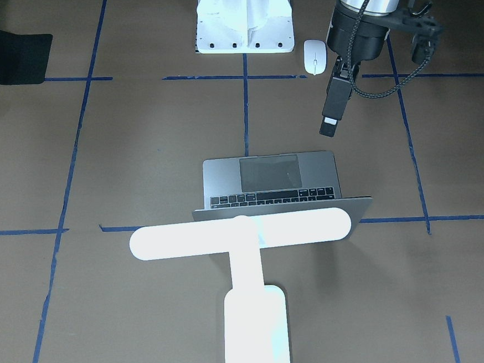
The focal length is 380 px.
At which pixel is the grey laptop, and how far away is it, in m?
(236, 187), 0.860 m
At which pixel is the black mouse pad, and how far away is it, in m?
(9, 59), 0.979 m
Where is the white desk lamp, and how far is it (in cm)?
(257, 315), 43.5 cm
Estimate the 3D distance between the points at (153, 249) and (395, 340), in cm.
53.3
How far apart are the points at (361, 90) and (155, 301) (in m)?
0.70
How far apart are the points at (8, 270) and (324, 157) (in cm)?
71.2
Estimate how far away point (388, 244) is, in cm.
83.0
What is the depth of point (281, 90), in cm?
98.8
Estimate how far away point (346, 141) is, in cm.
93.4
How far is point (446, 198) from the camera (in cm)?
88.1
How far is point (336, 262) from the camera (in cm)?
81.1
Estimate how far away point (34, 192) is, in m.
0.84
